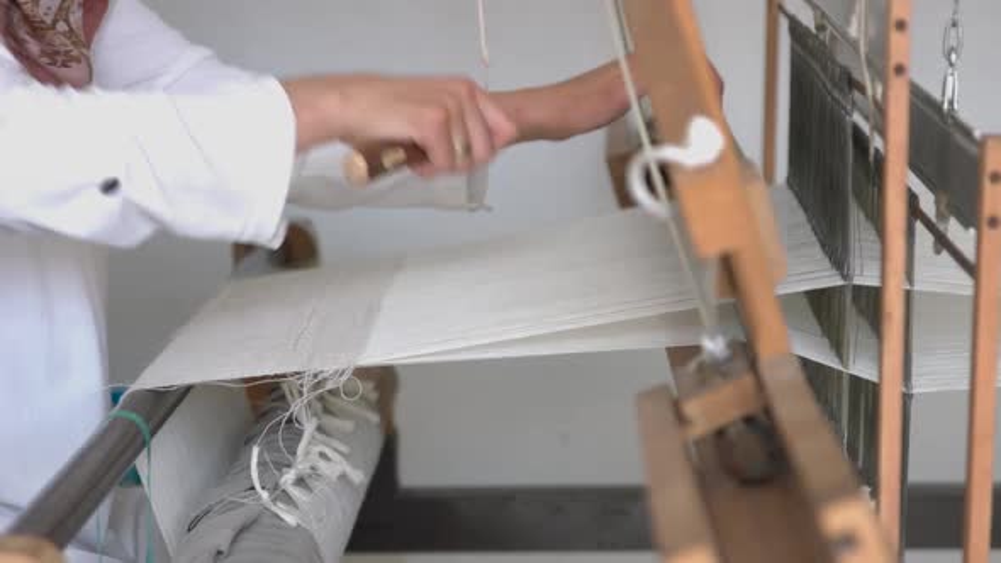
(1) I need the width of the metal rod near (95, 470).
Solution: The real-world width of the metal rod near (95, 470) is close to 0.04 m.
